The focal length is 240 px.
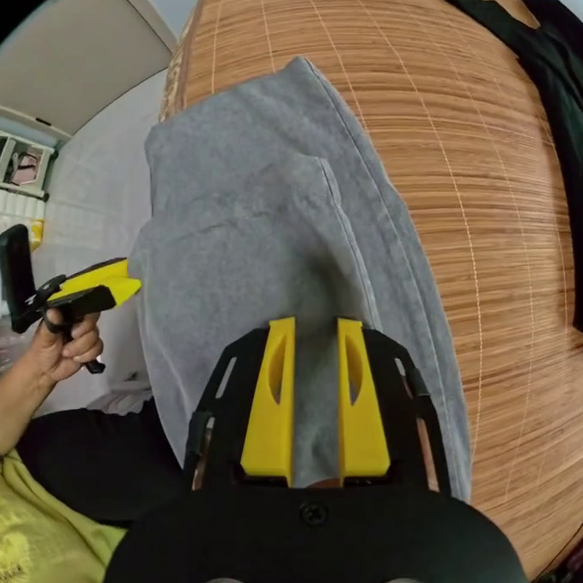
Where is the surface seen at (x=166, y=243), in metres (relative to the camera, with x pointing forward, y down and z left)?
(0.176, -0.041, 0.100)

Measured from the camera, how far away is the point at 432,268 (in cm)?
14.8

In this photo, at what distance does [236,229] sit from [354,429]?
0.145 m

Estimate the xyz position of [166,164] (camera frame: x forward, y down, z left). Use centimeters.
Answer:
(17.9, -11.3, 10.9)

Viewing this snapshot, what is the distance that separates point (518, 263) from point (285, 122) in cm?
21.3

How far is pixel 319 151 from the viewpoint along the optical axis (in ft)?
0.511

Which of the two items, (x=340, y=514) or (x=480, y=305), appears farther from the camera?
(x=480, y=305)

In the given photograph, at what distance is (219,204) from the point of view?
16.8 centimetres

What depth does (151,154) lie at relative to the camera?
7.21 inches

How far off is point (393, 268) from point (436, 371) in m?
0.078

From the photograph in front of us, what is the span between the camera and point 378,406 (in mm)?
67

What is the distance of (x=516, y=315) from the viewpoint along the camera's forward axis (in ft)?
0.440

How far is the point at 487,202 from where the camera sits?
141 mm

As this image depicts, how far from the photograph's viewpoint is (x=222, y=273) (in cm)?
16.3

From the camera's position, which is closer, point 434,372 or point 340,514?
point 340,514

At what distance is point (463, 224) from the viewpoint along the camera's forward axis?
0.473 feet

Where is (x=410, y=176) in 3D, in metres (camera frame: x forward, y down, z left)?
(0.151, -0.088, -0.084)

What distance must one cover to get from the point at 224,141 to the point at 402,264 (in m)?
0.164

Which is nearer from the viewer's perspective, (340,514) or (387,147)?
(340,514)

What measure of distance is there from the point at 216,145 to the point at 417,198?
158mm

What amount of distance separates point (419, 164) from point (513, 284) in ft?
0.389
